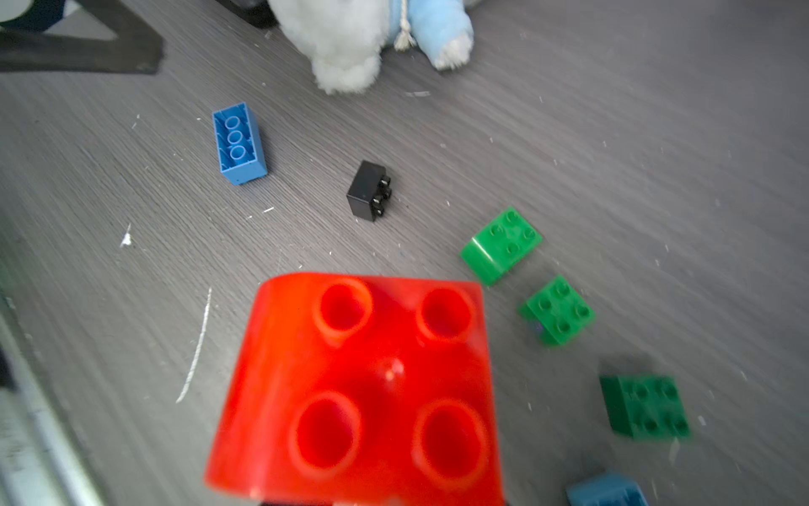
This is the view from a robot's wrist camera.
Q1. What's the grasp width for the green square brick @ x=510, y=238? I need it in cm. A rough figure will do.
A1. 3

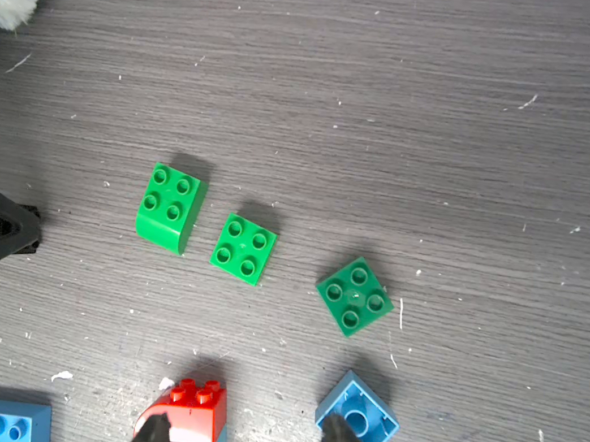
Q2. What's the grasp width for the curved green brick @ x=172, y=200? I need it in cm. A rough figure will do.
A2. 4

